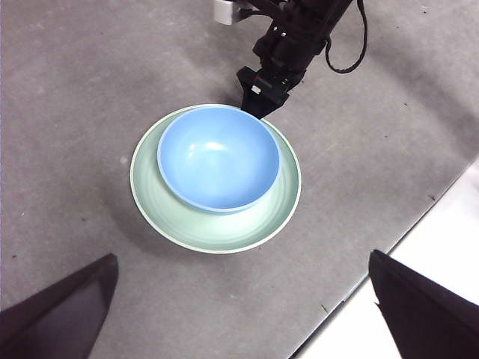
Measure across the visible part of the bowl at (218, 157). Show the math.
Real size ≈ 14.0 cm
Opposite edges: (157, 160), (280, 160)
Size in pixels = 280 − 157 = 123 px
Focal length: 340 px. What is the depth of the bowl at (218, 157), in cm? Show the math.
Distance from the camera = focal length × real size / size in pixels = 340 × 14.0 / 123 = 38.7 cm
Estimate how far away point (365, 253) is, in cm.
40.4
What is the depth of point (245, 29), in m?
0.557
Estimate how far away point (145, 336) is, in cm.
33.1
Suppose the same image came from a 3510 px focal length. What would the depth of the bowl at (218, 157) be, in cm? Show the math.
Distance from the camera = focal length × real size / size in pixels = 3510 × 14.0 / 123 = 399.5 cm
